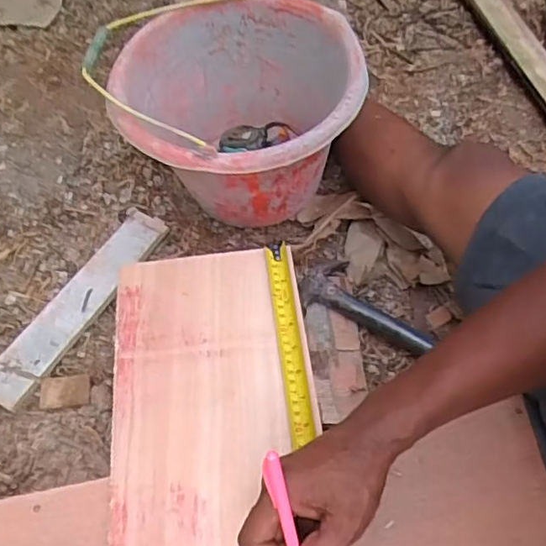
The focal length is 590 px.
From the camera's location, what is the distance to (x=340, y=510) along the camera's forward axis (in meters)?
0.398

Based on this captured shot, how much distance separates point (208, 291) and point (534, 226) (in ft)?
1.072

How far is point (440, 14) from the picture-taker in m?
1.106

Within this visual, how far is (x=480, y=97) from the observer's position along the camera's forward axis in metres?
0.955

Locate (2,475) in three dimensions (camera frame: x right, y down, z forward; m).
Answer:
(-0.300, 0.224, 0.654)

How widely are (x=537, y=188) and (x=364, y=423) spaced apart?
0.954 ft

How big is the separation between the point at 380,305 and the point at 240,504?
0.358 meters

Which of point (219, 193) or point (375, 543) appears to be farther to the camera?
point (219, 193)

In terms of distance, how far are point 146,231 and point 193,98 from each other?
21.6cm

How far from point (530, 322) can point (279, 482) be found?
0.202 m

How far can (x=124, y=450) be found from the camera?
513mm

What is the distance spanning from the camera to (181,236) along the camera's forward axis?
2.740 feet

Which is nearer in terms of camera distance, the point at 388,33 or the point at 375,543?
the point at 375,543

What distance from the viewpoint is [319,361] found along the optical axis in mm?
703

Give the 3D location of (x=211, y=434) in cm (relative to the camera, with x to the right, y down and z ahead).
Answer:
(-5.4, 14.1, 51.4)

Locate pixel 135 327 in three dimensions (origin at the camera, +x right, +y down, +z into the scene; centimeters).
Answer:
(-13.7, 5.4, 59.0)

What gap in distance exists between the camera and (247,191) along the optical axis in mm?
723

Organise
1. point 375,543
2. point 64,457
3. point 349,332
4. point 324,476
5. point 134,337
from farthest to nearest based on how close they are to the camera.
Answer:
point 349,332 > point 64,457 > point 134,337 > point 375,543 > point 324,476

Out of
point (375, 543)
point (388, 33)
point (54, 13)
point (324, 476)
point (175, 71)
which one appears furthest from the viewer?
point (54, 13)

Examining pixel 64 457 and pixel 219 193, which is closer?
pixel 64 457

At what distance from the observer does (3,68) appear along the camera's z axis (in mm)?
1091

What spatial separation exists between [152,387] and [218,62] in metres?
0.519

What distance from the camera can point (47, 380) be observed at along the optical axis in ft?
2.326
